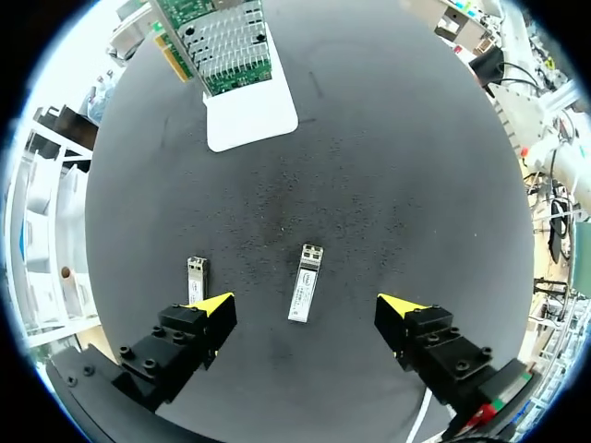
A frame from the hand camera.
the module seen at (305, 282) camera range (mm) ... 132
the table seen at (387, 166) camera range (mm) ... 148
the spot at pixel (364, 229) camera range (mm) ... 143
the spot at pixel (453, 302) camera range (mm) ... 137
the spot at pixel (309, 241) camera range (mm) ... 143
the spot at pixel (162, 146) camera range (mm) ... 149
